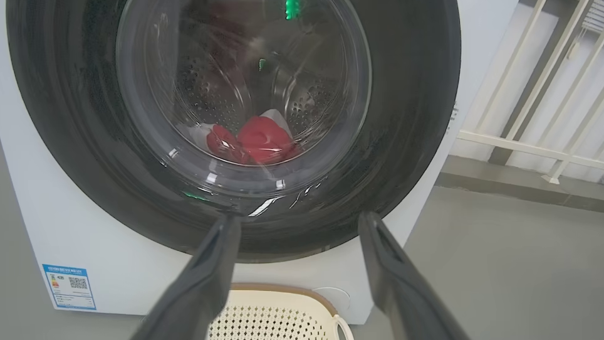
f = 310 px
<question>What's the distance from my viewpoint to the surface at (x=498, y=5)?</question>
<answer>~33.4 cm</answer>
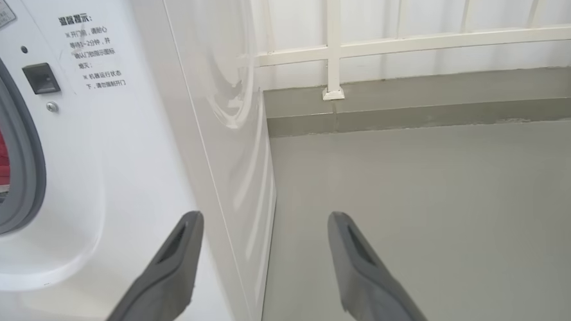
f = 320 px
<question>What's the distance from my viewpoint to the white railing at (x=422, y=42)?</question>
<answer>~97.8 cm</answer>
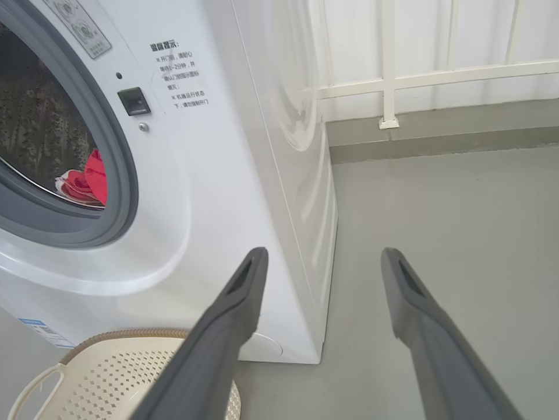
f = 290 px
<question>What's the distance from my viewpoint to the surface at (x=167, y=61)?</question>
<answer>~21.0 cm</answer>
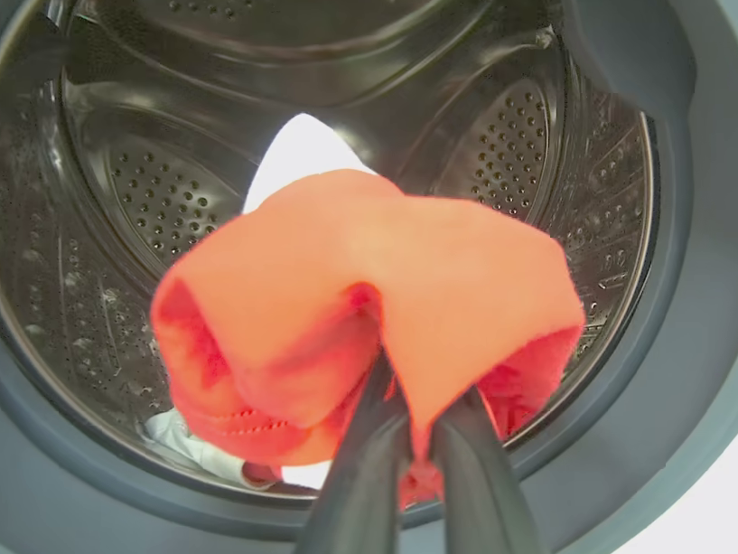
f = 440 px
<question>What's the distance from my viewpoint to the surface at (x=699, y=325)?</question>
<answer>~15.6 cm</answer>
